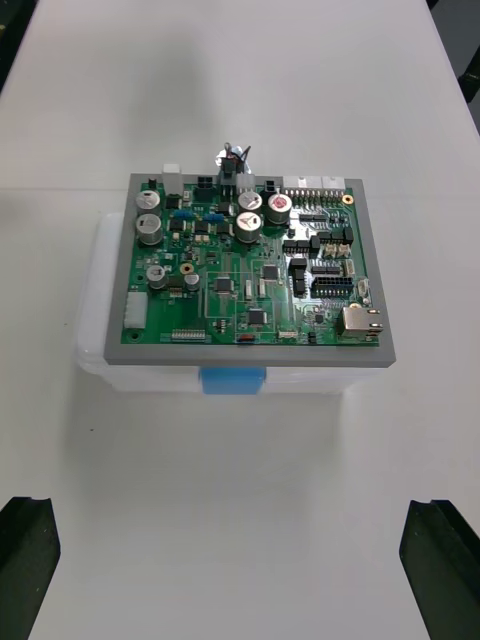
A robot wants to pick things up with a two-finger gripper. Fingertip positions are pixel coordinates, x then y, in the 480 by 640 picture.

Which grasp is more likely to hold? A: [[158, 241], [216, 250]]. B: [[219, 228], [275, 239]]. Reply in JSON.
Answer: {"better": "B", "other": "misses"}

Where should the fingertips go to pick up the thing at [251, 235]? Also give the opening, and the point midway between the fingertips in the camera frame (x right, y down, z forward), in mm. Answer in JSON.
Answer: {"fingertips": [[203, 225], [317, 214]], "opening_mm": 88, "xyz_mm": [20, -77, 299]}

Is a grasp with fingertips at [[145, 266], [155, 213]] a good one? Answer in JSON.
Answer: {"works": false, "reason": "blocked"}

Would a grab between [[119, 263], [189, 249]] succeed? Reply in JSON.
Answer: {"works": false, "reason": "misses"}

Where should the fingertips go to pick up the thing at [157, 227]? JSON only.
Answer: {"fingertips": [[108, 237], [193, 237]]}

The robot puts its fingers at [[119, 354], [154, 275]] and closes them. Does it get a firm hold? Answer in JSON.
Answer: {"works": false, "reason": "blocked"}

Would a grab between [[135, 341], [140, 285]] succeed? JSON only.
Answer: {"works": false, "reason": "blocked"}

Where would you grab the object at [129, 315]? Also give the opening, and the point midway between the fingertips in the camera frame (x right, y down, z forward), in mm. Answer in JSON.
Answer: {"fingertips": [[111, 311], [163, 314]], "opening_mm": 35, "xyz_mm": [-65, -5, 265]}

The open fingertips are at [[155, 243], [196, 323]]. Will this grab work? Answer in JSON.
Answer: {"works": false, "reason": "blocked"}

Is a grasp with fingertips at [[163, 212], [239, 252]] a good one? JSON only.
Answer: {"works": false, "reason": "misses"}

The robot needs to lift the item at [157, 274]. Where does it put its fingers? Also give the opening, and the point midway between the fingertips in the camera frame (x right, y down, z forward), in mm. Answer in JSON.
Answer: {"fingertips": [[173, 303], [177, 262]], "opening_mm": 33, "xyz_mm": [-41, -27, 275]}

